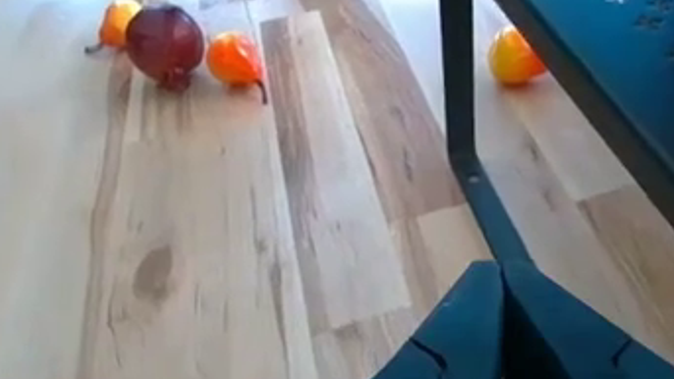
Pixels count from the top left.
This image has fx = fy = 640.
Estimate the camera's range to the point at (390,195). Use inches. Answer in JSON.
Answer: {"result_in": 12.6}
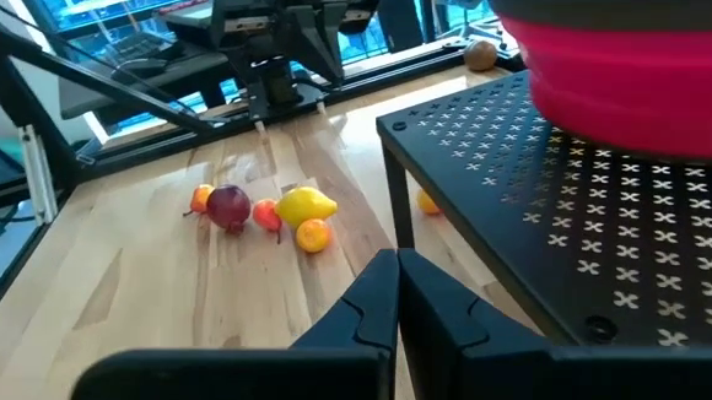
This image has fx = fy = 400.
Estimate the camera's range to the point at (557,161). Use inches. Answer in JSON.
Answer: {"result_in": 7.5}
